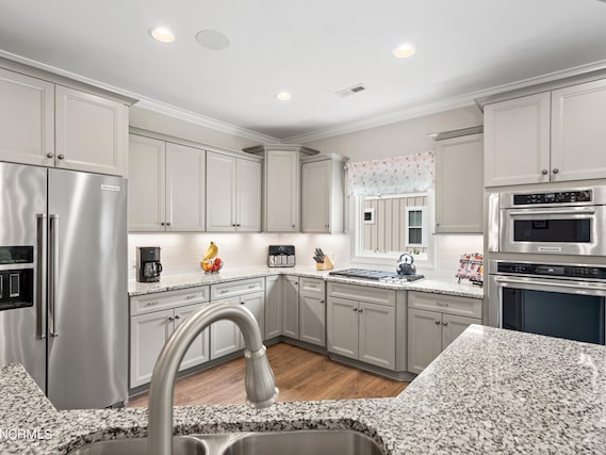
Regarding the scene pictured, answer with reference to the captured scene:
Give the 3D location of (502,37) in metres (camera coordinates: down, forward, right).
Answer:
(-1.27, 2.27, 1.33)

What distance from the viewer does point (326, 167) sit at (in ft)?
13.3

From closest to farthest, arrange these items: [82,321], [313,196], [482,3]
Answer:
[482,3] → [82,321] → [313,196]

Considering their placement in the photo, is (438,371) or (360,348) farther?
(360,348)

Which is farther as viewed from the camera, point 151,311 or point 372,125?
point 372,125

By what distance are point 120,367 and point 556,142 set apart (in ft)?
11.8

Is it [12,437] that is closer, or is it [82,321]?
[12,437]

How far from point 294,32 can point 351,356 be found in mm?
2866

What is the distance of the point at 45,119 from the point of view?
2210 mm

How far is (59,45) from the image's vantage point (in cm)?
232

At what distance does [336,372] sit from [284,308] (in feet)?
3.29

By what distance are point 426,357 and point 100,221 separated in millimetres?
2863

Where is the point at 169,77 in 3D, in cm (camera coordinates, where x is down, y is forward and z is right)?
(-128, 284, -113)

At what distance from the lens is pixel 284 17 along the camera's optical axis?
206 cm

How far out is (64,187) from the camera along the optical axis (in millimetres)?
2233

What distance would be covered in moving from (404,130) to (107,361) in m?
3.54

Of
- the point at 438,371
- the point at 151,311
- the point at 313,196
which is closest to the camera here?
the point at 438,371

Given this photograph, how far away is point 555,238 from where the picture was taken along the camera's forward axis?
7.77 ft

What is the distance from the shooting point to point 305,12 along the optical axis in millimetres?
2011

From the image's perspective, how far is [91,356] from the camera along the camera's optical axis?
2.37 m

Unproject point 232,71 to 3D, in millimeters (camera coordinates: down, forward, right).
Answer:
(-1275, 2746, -578)

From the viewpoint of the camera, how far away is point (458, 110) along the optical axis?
11.1 feet

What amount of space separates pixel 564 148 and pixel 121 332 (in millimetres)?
3488
